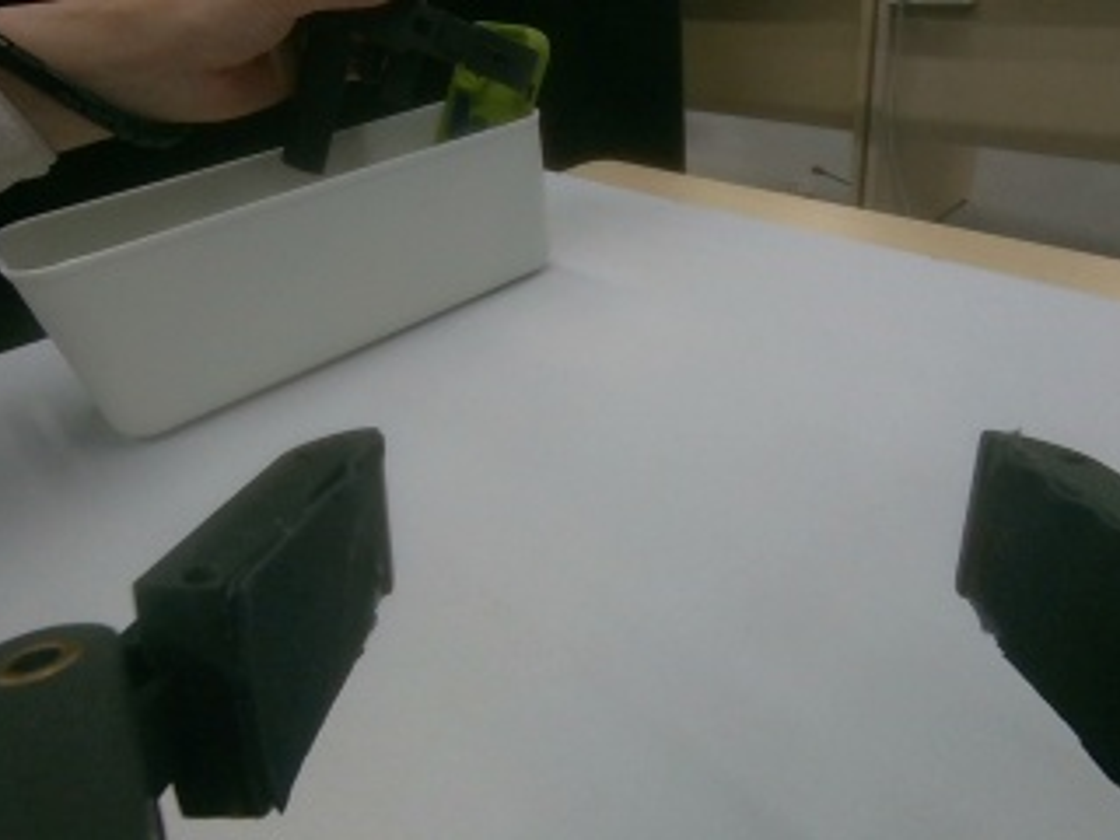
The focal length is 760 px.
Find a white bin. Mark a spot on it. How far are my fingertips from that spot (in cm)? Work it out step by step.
Where the fingertips would meet: at (667, 464), depth ~ 11.2 cm
White bin: at (225, 274), depth ~ 35.8 cm
Ahead = object depth - fingertip depth = 35.8 - 11.2 = 24.6 cm
Right of the fingertips ~ -18.9 cm
Down from the fingertips ~ -7.5 cm
Total distance = sqrt(ahead**2 + right**2 + down**2) = sqrt(24.6**2 + (-18.9)**2 + (-7.5)**2) = 31.9 cm
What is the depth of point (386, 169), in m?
0.386
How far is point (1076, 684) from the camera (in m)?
0.080
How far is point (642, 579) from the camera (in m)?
0.265
